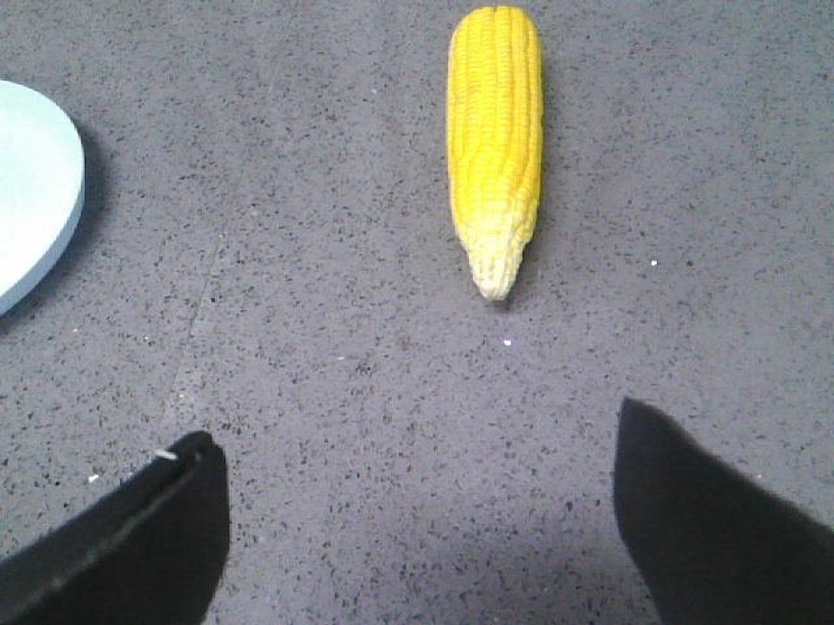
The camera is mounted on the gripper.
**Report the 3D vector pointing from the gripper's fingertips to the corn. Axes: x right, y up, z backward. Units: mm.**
(37, 132, -203)

